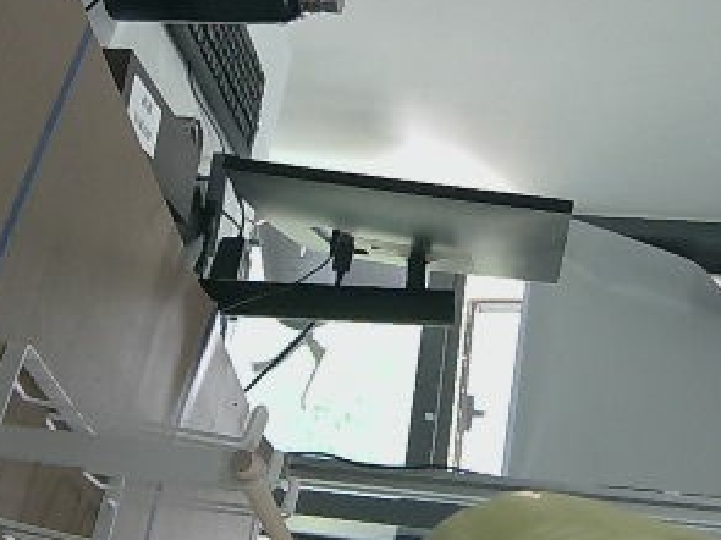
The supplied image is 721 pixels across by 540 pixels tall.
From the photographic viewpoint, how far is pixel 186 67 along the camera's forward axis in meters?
1.304

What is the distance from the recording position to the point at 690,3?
7.746 feet

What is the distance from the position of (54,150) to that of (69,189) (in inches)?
1.47

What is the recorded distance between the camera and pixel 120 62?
3.164ft

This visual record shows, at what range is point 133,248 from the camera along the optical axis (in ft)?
2.997

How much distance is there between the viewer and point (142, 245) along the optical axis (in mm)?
938

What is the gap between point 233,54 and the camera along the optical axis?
4.689 ft

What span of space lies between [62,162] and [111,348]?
0.178 m

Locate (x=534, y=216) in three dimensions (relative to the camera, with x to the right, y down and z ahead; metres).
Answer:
(0.154, -0.048, 1.019)

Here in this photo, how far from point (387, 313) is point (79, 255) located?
503mm

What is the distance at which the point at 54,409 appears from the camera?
77.9 centimetres

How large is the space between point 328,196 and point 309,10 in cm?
17.6

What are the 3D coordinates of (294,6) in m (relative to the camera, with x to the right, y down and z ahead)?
(-0.062, -0.247, 1.046)

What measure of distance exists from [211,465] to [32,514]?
189 millimetres

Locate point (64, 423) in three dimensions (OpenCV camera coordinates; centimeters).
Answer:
(-20.9, 10.8, 80.5)

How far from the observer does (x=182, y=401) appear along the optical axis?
1.076m

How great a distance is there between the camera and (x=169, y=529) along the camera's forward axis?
1.069 meters
